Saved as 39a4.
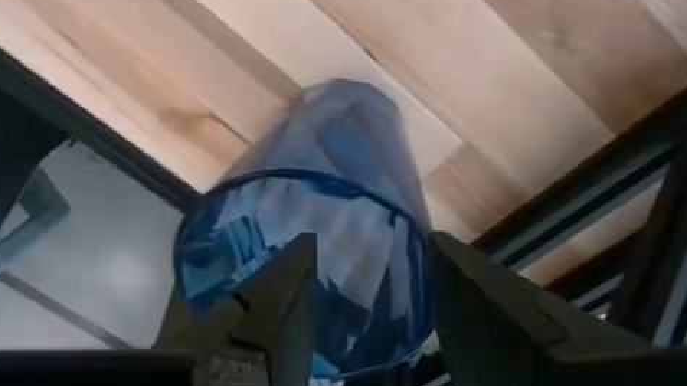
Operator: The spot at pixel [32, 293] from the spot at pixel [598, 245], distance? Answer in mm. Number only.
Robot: 1811
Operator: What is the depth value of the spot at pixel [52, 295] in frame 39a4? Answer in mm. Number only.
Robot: 1575
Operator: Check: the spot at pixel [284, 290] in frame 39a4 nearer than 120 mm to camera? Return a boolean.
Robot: True
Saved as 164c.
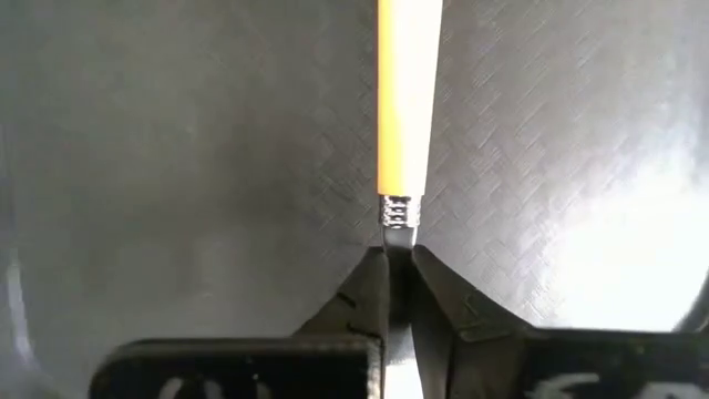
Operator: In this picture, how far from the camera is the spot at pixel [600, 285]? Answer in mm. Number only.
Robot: 172
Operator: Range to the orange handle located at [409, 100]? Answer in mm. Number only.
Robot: 91
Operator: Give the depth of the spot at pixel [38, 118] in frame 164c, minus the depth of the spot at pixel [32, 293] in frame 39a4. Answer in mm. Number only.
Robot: -1465
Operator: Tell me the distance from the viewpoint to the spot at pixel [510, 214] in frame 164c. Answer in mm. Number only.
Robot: 155
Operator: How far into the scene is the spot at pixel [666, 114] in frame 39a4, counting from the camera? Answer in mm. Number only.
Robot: 210
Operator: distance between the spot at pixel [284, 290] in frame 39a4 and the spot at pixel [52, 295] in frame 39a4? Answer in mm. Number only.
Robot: 1824
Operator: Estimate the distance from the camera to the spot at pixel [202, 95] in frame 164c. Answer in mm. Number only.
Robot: 121
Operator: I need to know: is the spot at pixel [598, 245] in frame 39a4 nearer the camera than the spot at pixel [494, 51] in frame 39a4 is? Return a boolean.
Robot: False
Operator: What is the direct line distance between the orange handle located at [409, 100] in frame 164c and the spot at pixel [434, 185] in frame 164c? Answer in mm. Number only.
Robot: 60
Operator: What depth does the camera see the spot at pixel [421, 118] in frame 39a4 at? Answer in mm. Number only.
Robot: 235
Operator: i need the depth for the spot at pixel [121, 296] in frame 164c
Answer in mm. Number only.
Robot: 122
